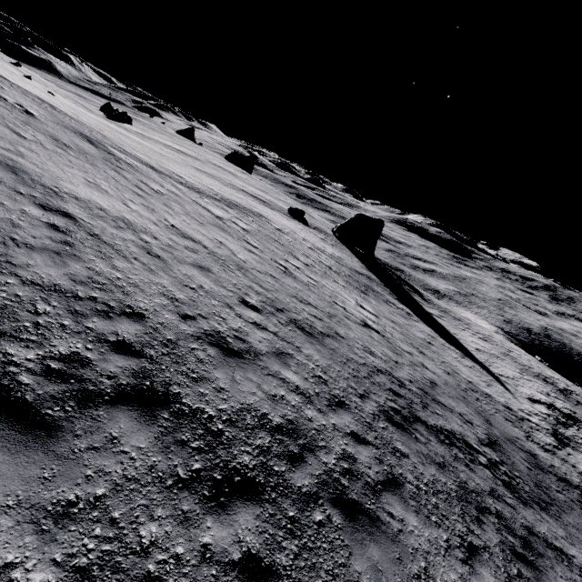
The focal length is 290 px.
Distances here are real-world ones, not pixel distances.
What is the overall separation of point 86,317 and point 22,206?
4.04 meters

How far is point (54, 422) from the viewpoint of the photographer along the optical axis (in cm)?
399

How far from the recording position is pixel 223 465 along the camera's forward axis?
16.0 ft

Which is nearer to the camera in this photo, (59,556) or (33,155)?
(59,556)

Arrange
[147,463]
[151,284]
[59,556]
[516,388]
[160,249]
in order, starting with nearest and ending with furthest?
1. [59,556]
2. [147,463]
3. [151,284]
4. [160,249]
5. [516,388]

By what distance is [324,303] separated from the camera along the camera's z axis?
48.7ft

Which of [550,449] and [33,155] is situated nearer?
[33,155]

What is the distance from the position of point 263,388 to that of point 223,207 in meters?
16.1

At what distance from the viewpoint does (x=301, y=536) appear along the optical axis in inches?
184

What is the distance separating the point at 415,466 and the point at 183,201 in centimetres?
1523

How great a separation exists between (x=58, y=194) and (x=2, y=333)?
593 centimetres

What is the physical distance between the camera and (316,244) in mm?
31719

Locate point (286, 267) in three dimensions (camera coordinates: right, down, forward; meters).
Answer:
(-0.23, -1.30, 16.30)

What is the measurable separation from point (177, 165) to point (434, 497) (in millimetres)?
30985

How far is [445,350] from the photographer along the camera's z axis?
23500mm

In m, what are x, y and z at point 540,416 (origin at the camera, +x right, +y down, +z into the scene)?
(18.48, 9.33, 21.55)

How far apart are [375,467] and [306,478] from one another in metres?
2.25

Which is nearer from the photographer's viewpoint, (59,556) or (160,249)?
(59,556)

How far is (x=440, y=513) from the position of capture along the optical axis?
705cm

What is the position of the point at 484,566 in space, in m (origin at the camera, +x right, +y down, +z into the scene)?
(4.30, 6.14, 6.47)

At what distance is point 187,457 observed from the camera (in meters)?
4.65

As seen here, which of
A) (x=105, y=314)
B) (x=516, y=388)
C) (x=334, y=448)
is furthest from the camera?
(x=516, y=388)

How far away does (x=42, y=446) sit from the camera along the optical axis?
3.72 meters
